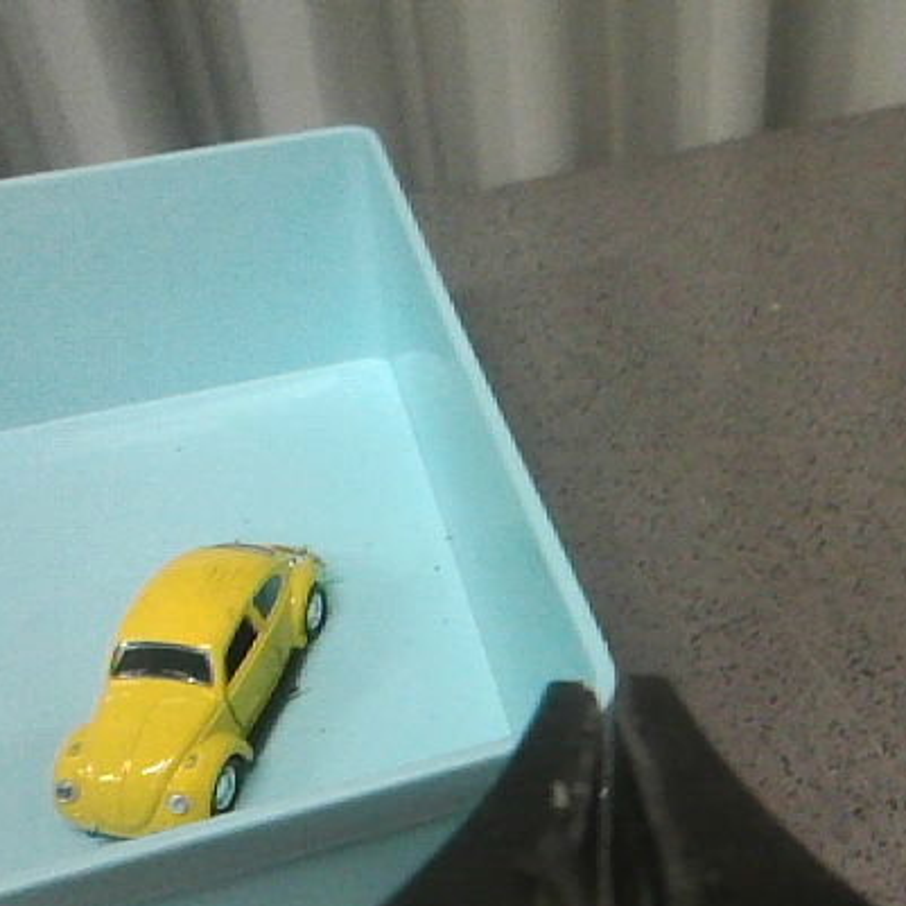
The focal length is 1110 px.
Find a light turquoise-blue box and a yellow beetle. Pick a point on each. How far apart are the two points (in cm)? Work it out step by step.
Light turquoise-blue box: at (152, 360), depth ≈ 45.7 cm
Yellow beetle: at (213, 631), depth ≈ 30.7 cm
Offset in the image plane ≈ 12.0 cm
Depth offset = 45.7 - 30.7 = 15.0 cm
Straight-line distance = √(offset in the image plane² + depth offset²) = √(12.0² + 15.0²) = 19.2 cm
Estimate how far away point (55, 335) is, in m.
0.439
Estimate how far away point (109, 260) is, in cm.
42.9
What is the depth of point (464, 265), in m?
0.570
